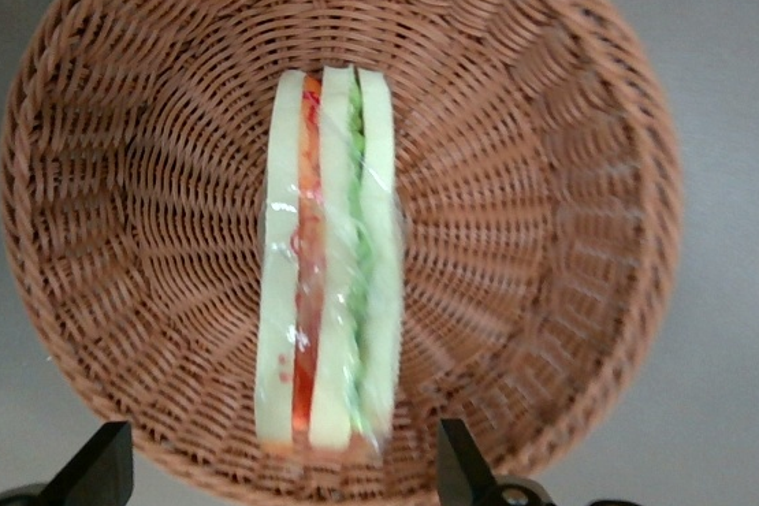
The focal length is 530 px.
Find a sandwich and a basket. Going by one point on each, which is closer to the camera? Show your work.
Sandwich: at (328, 265), depth ≈ 18.4 cm
Basket: at (96, 131), depth ≈ 24.9 cm
Depths: 18.4 < 24.9
Closer: sandwich
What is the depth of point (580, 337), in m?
0.243
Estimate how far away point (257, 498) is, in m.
0.263
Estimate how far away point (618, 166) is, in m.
0.217
